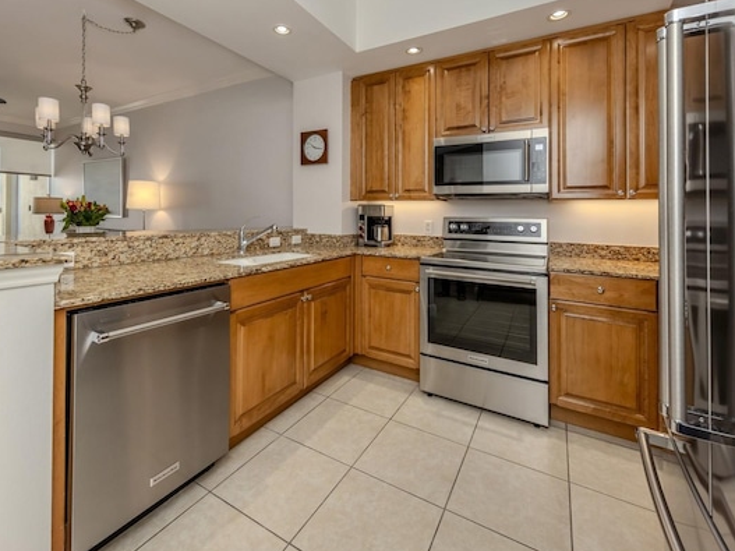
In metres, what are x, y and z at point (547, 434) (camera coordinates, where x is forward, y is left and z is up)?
(2.04, -0.99, -0.86)

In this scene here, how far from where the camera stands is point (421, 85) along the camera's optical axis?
8.74 ft

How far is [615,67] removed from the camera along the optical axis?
2038mm

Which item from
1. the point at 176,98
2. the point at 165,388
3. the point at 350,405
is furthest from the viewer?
the point at 176,98

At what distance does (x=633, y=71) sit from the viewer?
6.55 feet

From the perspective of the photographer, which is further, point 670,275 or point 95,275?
point 95,275

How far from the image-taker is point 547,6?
1.89 metres

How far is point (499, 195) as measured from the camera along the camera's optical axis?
2378mm

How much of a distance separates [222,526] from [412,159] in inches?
94.4

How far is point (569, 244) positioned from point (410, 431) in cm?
161

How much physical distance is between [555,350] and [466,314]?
0.52 meters

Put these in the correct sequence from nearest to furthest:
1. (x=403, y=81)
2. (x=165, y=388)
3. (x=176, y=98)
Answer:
(x=165, y=388), (x=403, y=81), (x=176, y=98)

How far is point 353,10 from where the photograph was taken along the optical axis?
2452 mm

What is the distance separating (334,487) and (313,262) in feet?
3.90

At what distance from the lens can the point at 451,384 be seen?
234cm

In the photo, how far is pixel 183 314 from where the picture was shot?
1.46 m

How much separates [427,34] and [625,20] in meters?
1.12

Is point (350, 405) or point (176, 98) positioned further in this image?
point (176, 98)

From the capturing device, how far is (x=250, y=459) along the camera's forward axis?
184cm

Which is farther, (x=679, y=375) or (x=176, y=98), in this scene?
(x=176, y=98)

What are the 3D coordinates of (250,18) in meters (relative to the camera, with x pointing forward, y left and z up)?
(2.10, 0.68, 1.51)

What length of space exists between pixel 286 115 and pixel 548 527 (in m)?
3.51

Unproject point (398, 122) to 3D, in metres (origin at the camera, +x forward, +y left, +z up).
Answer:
(2.76, -0.24, 1.18)
